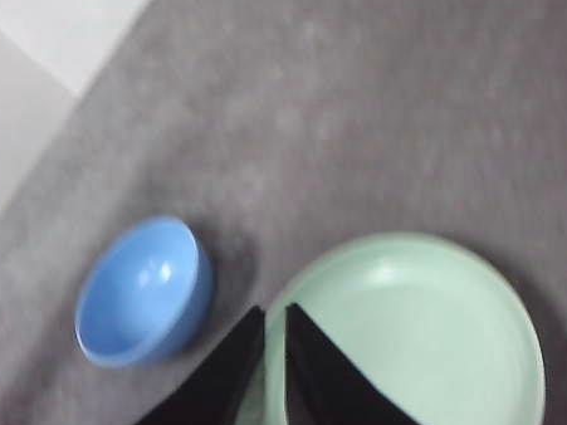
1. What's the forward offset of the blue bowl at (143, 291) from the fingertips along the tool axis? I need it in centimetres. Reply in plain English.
Ignoring sideways offset, the blue bowl at (143, 291) is ahead of the fingertips along the gripper's pointing direction by 36.8 cm.
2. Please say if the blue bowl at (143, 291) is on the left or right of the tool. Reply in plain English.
In the photo, the blue bowl at (143, 291) is found to the left of the gripper.
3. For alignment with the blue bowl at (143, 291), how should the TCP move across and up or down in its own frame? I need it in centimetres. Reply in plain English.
To center the blue bowl at (143, 291) on the tool axis, the gripper moves 12.4 cm to the left and 21.8 cm down.
